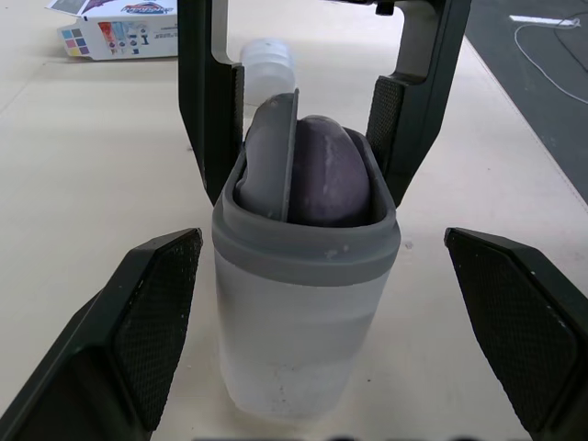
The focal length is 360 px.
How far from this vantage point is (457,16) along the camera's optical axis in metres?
0.086

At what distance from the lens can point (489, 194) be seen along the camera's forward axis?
213mm

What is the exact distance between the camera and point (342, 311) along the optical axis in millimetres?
83

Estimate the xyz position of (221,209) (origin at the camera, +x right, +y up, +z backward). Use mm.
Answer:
(-17, 2, -84)

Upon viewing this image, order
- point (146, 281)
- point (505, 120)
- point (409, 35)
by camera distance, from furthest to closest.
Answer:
1. point (505, 120)
2. point (409, 35)
3. point (146, 281)

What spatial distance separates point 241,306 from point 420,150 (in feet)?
0.213

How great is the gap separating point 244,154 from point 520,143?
235 mm

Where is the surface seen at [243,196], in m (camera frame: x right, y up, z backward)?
(-0.012, 0.006, -0.086)

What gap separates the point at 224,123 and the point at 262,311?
5.3 cm

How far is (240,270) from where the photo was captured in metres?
0.080

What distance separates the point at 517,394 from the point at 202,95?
0.101 meters

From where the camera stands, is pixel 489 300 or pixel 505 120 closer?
pixel 489 300

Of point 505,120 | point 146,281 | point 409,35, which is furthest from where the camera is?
point 505,120

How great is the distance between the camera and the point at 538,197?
215mm

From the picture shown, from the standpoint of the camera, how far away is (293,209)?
8.1cm

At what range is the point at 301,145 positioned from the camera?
0.081m

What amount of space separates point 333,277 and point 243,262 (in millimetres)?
20

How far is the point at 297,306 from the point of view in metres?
0.080

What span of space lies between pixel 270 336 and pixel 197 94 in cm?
6.6

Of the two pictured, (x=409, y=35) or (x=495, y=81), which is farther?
(x=495, y=81)

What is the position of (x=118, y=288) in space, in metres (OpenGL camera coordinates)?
(-0.032, -0.012, -0.065)

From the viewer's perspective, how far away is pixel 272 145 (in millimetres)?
81
